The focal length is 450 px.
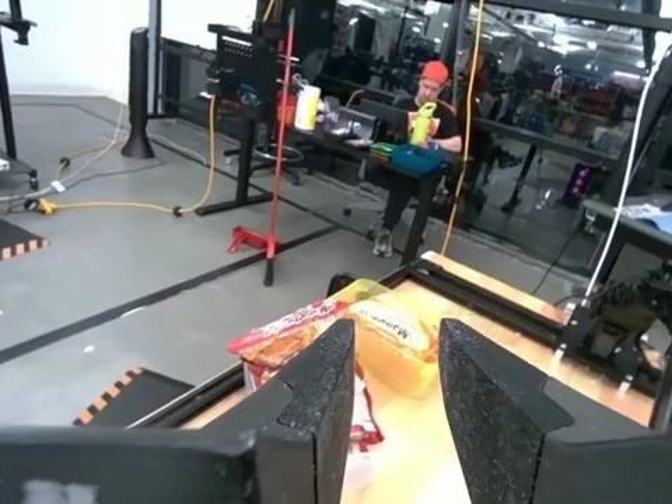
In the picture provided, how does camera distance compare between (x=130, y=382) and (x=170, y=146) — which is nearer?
(x=130, y=382)

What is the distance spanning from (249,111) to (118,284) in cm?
108.7

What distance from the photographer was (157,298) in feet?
6.661

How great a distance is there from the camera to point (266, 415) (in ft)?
0.204

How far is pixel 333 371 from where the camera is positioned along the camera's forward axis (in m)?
0.076

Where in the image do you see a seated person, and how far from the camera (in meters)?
(422, 114), 2.588 meters

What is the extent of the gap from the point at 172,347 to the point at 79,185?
5.456 ft

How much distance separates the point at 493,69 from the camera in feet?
11.146

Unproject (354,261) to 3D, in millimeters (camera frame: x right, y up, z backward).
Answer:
(118, -56, -2780)

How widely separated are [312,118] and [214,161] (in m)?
1.503

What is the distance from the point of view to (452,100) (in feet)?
10.795

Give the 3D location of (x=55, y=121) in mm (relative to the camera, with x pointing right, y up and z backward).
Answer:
(-2368, 1105, -3894)

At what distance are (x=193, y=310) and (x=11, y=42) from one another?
10.542 feet

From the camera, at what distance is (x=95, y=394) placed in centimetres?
150.9

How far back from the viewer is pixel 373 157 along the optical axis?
86.33 inches

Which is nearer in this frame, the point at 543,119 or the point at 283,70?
the point at 283,70

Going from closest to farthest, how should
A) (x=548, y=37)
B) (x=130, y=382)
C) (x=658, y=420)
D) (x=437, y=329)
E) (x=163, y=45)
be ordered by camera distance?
(x=658, y=420) < (x=437, y=329) < (x=130, y=382) < (x=548, y=37) < (x=163, y=45)

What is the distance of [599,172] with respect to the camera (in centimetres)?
340.8
